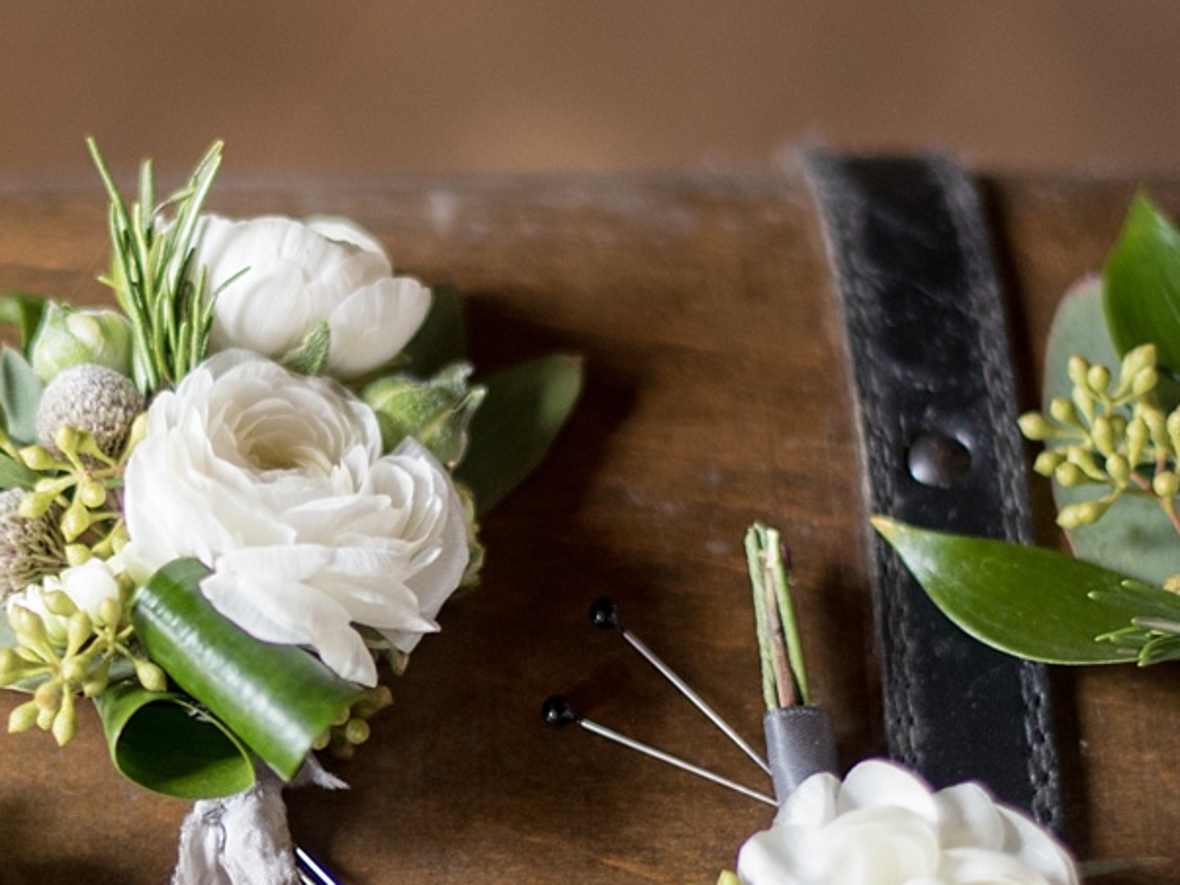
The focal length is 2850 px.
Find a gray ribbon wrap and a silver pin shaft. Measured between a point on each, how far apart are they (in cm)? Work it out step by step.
Gray ribbon wrap: pixel (226, 880), depth ≈ 34.2 cm
Silver pin shaft: pixel (672, 760), depth ≈ 35.3 cm
Difference in the image plane ≈ 5.7 cm
Depth difference = 35.3 - 34.2 = 1.1 cm
Total distance = √(difference in the image plane² + depth difference²) = √(5.7² + 1.1²) = 5.8 cm
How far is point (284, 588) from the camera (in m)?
0.32
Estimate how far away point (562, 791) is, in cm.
35.1
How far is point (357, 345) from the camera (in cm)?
35.0
